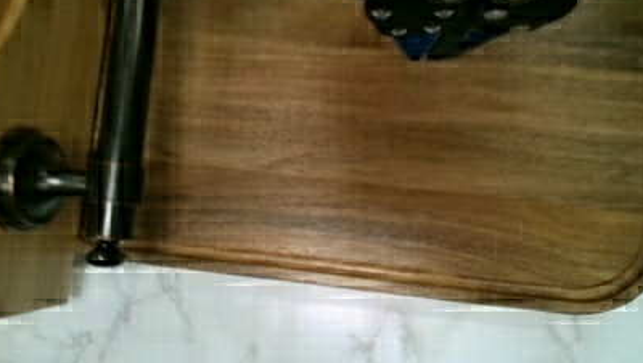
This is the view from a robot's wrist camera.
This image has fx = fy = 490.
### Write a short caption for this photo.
Wooden board on a marbled surface

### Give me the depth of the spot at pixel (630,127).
11.7 inches, roughly.

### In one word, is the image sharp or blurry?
Blurry

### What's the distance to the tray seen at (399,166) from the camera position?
The camera is 12.0 inches from the tray seen at (399,166).

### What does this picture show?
A brown wooden board or tray with a dark metal handle at its left lies on a white marbled surface, with part of a black and blue gripper at the top.

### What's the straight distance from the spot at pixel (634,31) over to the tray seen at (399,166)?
approx 6.7 inches

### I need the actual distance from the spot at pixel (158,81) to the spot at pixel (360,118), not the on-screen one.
I get 5.2 inches.

